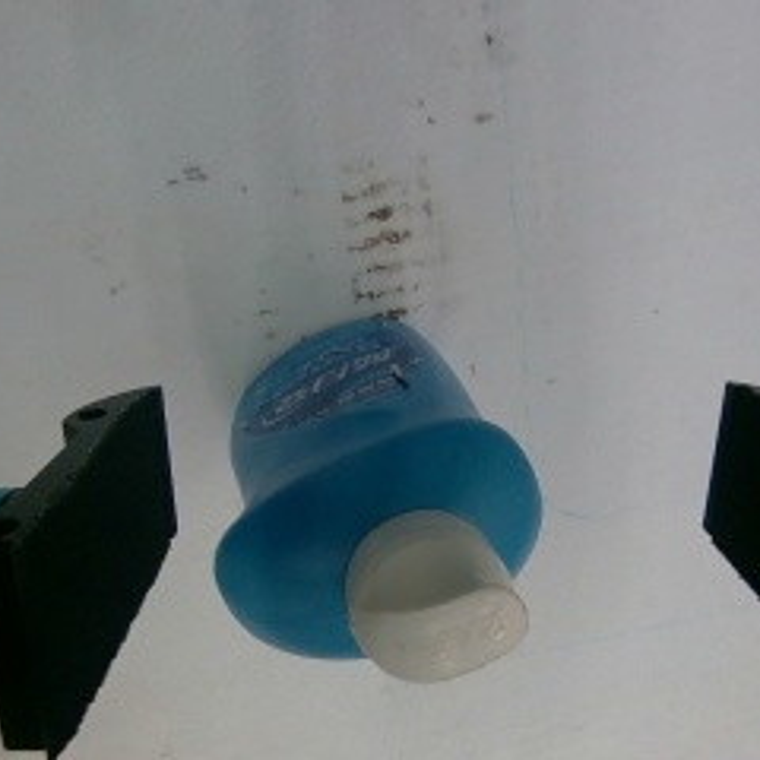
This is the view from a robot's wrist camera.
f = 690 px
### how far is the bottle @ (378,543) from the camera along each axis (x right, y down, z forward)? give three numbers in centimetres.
(0.3, 3.4, 14.4)

